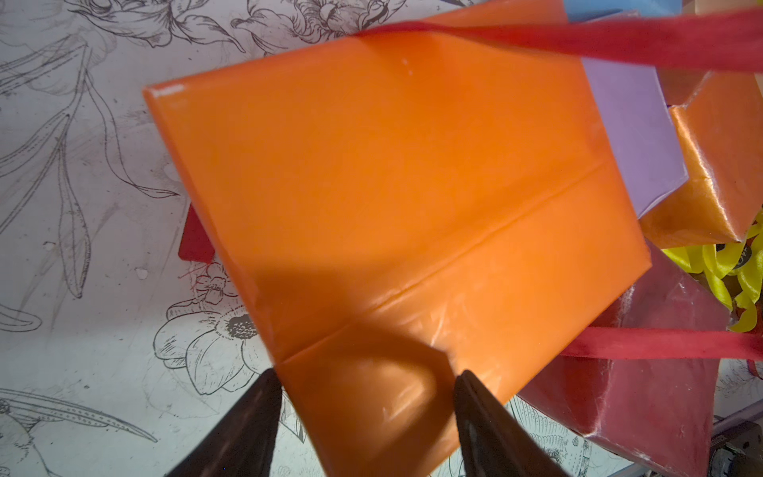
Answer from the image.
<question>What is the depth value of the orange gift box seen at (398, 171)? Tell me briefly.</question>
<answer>Estimated at 9.1 centimetres.</answer>
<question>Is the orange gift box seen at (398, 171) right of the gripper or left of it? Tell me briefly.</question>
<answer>Going by the photo, right.</answer>
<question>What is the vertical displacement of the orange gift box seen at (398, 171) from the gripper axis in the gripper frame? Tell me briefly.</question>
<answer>6.5 centimetres up in the wrist view.</answer>
